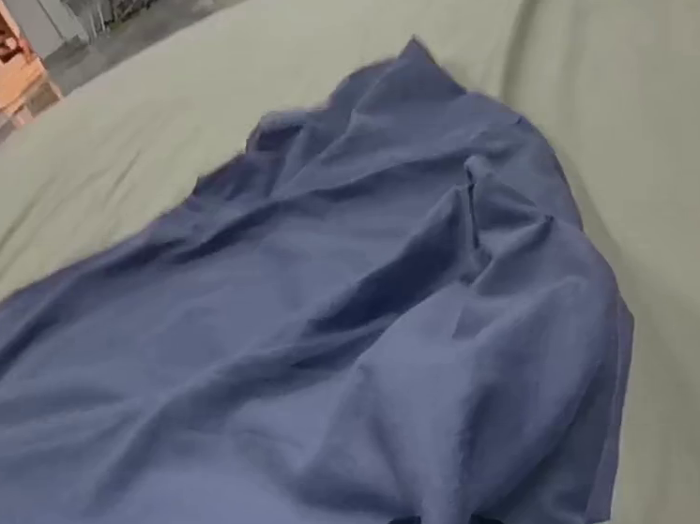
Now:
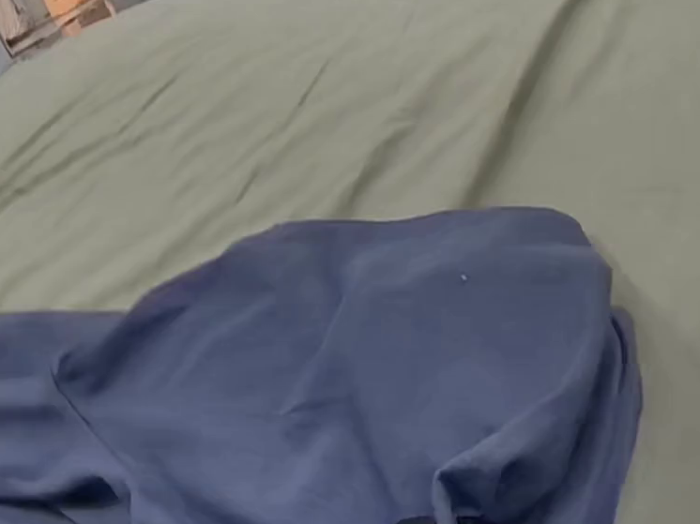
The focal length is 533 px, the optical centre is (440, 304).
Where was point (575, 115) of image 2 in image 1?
[558, 139]
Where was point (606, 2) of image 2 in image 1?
[559, 9]
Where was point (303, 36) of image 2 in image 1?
[257, 95]
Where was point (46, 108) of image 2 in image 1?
[9, 208]
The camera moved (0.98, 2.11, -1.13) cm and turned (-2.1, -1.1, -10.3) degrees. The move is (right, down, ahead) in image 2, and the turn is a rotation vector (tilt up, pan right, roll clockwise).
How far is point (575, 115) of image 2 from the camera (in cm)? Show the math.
In image 1: (558, 139)
Lens distortion: too large to triangulate
Depth ~ 30.0 cm
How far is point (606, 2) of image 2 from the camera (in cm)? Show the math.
In image 1: (559, 9)
Lens distortion: too large to triangulate
Depth ~ 41.7 cm
